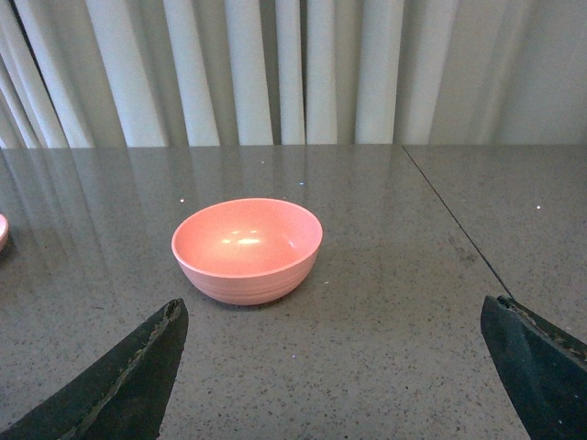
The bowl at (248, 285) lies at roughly 28.4 cm from the camera.
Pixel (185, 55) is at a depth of 64.3 cm.
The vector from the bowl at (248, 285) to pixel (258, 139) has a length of 49.7 cm.
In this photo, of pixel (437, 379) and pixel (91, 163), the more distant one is pixel (91, 163).
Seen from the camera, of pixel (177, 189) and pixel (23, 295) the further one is pixel (177, 189).
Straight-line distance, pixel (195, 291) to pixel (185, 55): 47.8 cm.
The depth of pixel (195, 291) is 34.9 cm.
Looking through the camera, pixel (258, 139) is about 72.9 cm away.
